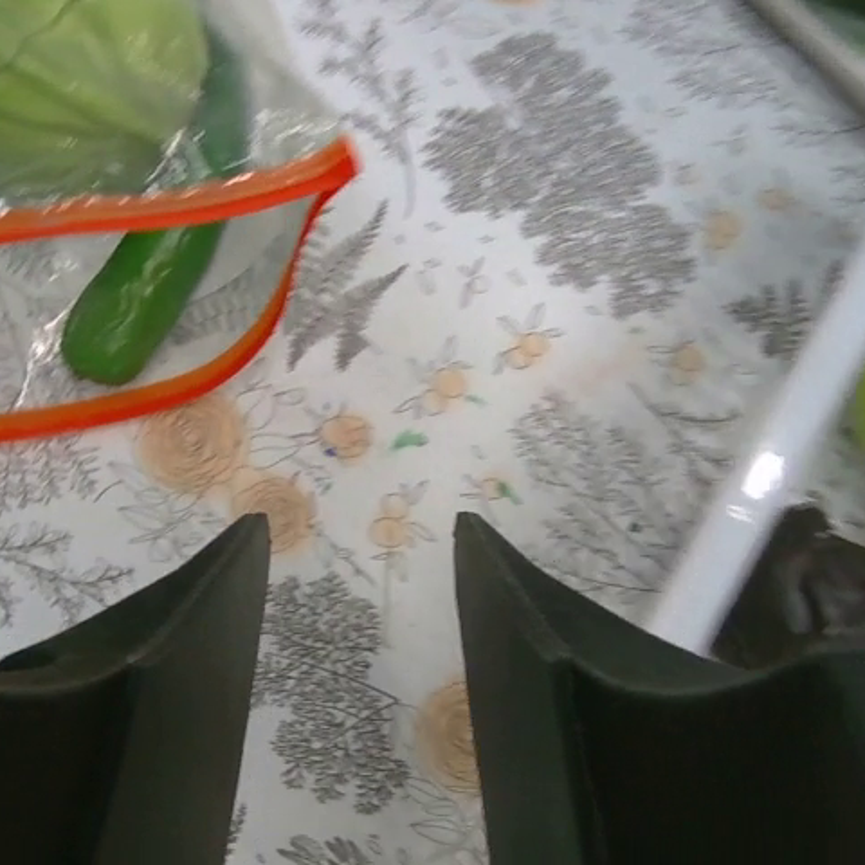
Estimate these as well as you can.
Operator: A caption banner slides in from one edge of the photo. From which edge, top or bottom, must it come to cover the dark green cucumber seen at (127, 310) before the glossy pale-green round fruit seen at (54, 98)?
Robot: bottom
Operator: In OpenGL-style texture coordinates with v = 0 at the bottom of the image, which has the smaller v, the dark green cucumber or the glossy pale-green round fruit seen at (54, 98)?
Robot: the dark green cucumber
